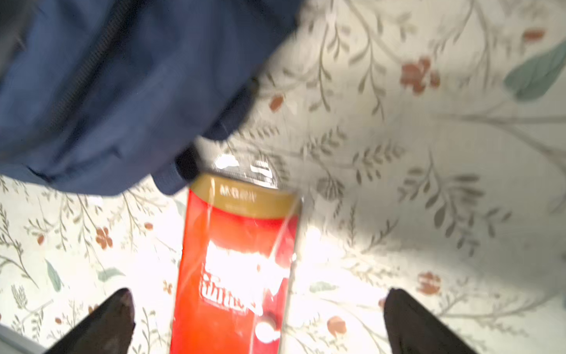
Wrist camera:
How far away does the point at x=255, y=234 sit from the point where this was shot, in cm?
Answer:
approx. 16.8 centimetres
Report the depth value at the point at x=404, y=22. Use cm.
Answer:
approx. 14.1 centimetres
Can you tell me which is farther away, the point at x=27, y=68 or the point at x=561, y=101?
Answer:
the point at x=561, y=101
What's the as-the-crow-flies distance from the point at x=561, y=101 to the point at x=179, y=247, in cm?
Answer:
approx. 23.0 centimetres
